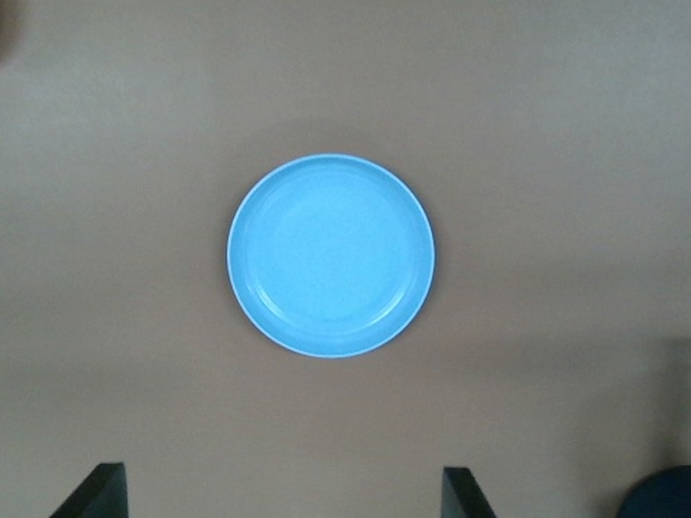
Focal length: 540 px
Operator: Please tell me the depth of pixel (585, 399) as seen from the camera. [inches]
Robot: 22.2 inches.
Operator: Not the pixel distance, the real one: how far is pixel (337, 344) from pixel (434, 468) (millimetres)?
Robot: 183 millimetres.
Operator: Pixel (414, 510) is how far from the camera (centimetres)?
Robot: 58.8 centimetres.
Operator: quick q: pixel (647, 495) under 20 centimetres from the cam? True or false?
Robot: False.
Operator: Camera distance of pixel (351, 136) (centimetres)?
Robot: 51.4 centimetres.
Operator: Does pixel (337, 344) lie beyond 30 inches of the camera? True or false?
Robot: False.
